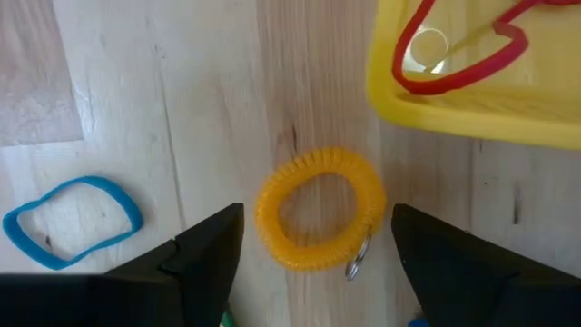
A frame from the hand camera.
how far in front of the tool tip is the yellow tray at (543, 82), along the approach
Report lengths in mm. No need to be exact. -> 10
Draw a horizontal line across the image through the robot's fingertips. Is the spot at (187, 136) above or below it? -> above
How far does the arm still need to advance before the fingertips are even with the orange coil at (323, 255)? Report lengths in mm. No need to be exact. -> 6
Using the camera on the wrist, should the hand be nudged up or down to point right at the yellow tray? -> up
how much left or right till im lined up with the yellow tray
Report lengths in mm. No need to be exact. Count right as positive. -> 78
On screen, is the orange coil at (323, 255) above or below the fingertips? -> below
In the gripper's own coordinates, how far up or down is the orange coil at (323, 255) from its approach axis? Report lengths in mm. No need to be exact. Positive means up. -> -23
